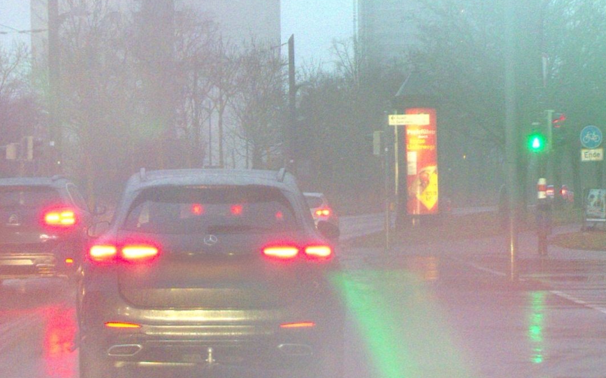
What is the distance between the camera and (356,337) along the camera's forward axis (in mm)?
12735

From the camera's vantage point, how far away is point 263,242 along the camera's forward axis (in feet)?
41.7

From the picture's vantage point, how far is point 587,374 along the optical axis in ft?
35.5

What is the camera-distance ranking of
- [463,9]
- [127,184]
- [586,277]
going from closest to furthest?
1. [586,277]
2. [127,184]
3. [463,9]

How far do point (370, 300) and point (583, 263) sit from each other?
2.15 metres

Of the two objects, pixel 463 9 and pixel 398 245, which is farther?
pixel 463 9

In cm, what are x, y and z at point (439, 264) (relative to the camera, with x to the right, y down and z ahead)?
(89, 49, 1270)

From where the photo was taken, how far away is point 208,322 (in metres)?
12.7

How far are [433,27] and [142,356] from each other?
3635 centimetres

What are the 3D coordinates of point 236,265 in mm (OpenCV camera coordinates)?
(-430, 498, 12722)

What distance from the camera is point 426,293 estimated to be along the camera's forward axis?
1269 centimetres

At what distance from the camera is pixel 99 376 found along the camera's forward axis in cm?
1259

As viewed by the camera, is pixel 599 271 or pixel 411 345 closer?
pixel 599 271

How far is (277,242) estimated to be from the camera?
12.7m

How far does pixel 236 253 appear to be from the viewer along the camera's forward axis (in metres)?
12.7

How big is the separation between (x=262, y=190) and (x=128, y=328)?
1240 mm

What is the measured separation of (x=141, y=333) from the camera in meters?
12.6

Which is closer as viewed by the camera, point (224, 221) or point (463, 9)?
point (224, 221)

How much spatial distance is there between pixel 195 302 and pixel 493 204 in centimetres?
203

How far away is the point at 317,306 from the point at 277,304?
26 centimetres

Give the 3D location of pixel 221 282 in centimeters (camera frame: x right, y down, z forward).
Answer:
(-53, 60, 1270)

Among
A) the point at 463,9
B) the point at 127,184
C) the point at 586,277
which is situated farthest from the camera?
the point at 463,9

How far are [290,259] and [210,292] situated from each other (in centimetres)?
56
